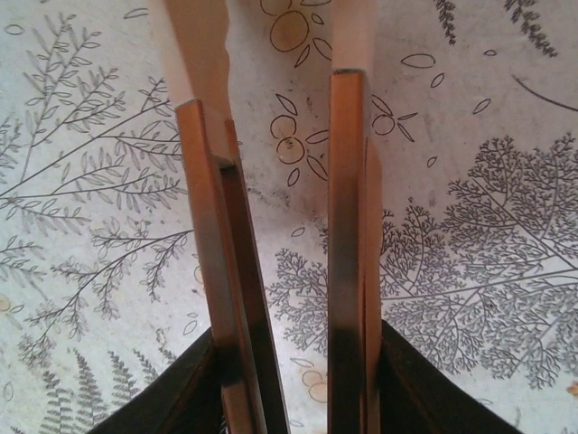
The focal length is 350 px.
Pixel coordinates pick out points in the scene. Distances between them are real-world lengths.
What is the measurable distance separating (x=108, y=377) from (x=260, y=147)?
12.6 cm

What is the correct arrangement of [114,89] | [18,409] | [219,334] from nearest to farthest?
[219,334], [114,89], [18,409]

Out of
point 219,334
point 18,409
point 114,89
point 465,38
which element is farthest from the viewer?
point 18,409

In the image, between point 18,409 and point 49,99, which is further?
point 18,409

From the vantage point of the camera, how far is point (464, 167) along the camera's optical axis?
0.11 m

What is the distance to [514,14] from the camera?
3.90 inches

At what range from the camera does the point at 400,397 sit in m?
0.07

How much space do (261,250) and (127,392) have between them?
0.10 meters

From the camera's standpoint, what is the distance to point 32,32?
0.12 meters

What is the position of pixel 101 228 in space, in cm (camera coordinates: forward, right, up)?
(13.9, -7.5, -0.3)

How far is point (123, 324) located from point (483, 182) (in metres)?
0.15

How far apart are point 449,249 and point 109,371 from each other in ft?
0.50

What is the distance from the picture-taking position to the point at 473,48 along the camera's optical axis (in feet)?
0.34

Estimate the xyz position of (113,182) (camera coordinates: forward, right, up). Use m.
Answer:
(0.133, -0.067, 0.015)

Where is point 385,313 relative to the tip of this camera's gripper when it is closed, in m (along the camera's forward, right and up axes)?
(0.033, 0.033, -0.002)

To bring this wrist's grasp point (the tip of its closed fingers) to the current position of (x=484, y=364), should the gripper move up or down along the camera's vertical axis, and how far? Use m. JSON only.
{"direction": "down", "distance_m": 0.021}

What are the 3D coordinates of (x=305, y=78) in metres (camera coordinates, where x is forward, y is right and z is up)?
(0.113, 0.005, 0.046)

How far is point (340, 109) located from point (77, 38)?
106 mm

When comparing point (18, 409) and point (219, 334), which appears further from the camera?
point (18, 409)

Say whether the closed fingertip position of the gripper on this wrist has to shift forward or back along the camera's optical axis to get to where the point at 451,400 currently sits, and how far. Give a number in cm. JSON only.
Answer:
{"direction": "back", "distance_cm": 3.6}

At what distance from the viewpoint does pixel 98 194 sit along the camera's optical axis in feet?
0.45

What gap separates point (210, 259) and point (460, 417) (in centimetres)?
5.6

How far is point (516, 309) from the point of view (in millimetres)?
120

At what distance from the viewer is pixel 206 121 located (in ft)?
0.26

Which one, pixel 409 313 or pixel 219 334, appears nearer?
pixel 219 334

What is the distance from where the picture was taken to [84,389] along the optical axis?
0.16 meters

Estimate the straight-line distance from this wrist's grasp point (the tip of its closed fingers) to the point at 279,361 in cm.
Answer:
5.2
